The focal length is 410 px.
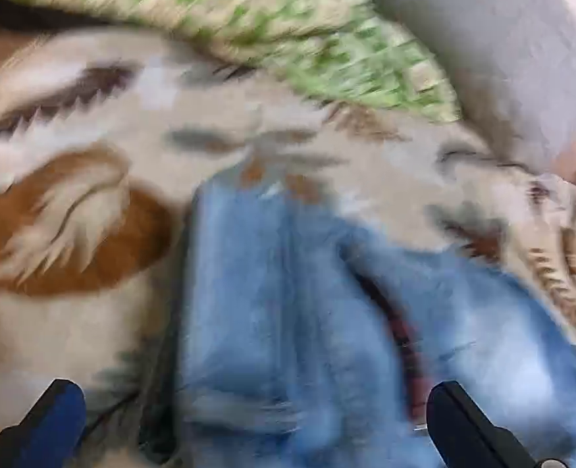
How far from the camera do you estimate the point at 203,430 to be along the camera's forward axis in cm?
15.7

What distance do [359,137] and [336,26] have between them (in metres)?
0.15

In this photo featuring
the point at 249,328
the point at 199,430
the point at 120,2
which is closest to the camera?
the point at 199,430

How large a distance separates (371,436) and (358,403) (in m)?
0.02

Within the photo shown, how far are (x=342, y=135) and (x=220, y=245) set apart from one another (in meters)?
0.26

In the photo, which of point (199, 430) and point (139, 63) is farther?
point (139, 63)

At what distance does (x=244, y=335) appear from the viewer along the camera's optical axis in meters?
0.18

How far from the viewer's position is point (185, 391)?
0.16 m

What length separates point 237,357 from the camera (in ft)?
0.57

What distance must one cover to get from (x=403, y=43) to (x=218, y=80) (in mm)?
306

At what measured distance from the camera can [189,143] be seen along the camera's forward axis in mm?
315

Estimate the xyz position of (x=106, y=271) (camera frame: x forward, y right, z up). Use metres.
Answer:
(0.215, -0.104, -0.020)

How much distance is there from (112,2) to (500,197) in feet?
1.78

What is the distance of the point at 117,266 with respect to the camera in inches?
8.62

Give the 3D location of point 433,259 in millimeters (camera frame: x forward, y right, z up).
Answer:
(281, 106, -17)

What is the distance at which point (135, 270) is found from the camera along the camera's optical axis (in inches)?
8.78

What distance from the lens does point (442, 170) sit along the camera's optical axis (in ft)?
1.57

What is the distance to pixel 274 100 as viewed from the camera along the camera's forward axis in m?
0.41

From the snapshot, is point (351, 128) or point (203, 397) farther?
point (351, 128)

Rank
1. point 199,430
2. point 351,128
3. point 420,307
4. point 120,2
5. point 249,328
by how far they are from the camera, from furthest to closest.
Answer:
point 351,128
point 120,2
point 420,307
point 249,328
point 199,430

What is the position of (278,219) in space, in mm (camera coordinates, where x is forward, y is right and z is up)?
(232, -5, 8)

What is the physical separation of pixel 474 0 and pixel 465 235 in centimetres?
38.4
